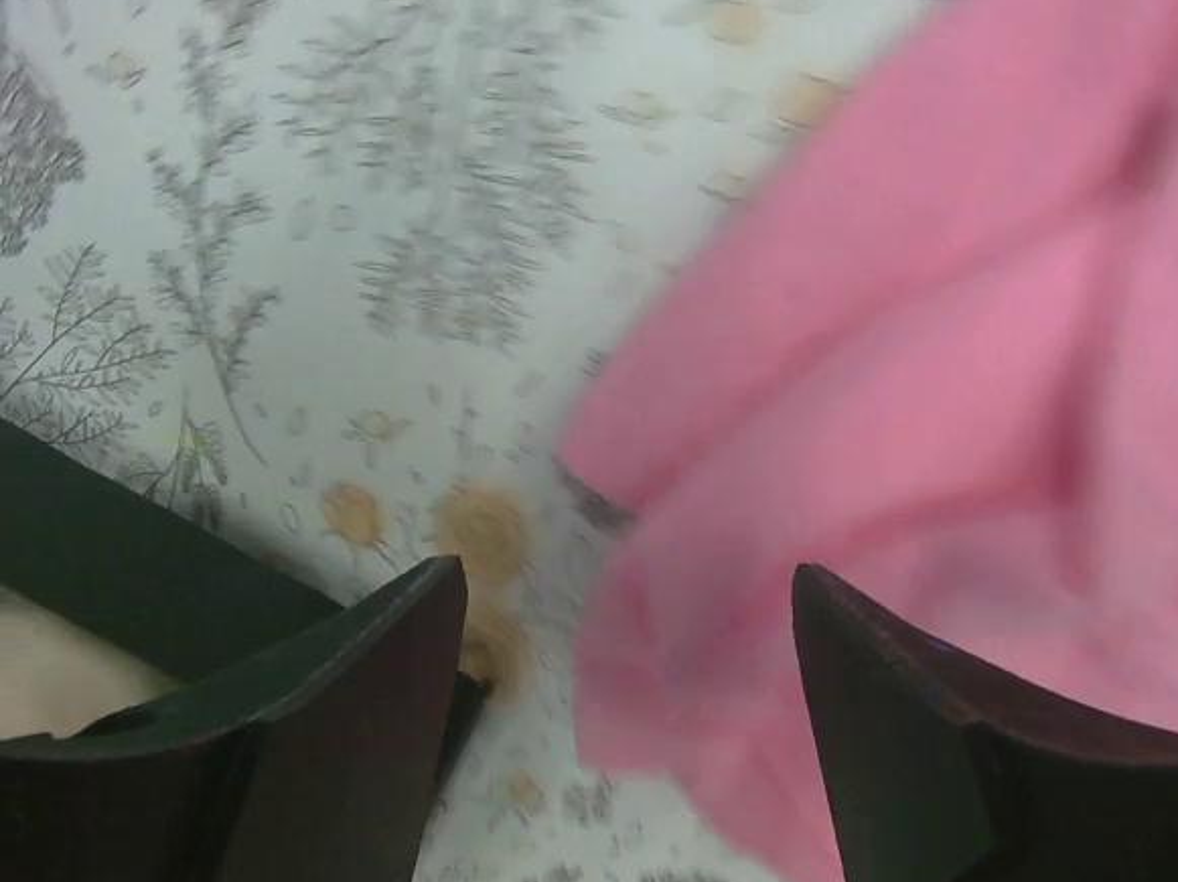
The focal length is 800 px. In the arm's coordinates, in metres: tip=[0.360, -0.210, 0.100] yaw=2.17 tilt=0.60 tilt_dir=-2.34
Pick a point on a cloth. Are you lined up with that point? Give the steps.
Cloth: pixel (974, 355)
Spot straight below the gripper: (657, 497)
Offset right in the picture ≈ 0.068 m
Offset up in the picture ≈ 0.039 m
Picture right, in the arm's axes = (cos(yaw), sin(yaw)) = (cos(2.17), sin(2.17)) = (-0.564, 0.826)
Picture up, in the arm's axes = (-sin(yaw), cos(yaw)) = (-0.826, -0.564)
Move = offset right * picture right + offset up * picture up = 0.068 * (-0.564, 0.826) + 0.039 * (-0.826, -0.564) = (-0.071, 0.034) m
Goal = tip + move = (0.360, -0.210) + (-0.071, 0.034) = (0.289, -0.176) m
Distance to move = sqrt((-0.071)^2 + 0.034^2) = 0.079 m
Lined up (within 0.02 m)? 0.079 >= 0.02, so no
